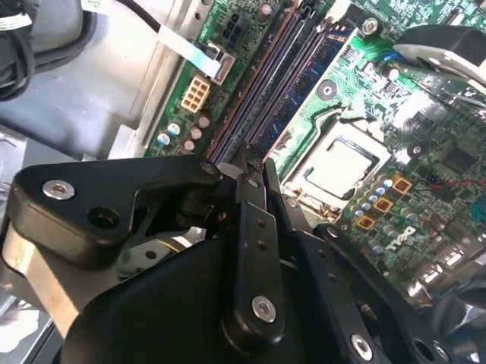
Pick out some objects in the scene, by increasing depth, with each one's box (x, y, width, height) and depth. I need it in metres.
1. blue RAM stick: [251, 25, 104, 133]; 0.159 m
2. black cable: [0, 0, 97, 102]; 0.167 m
3. green computer motherboard: [146, 0, 340, 294]; 0.195 m

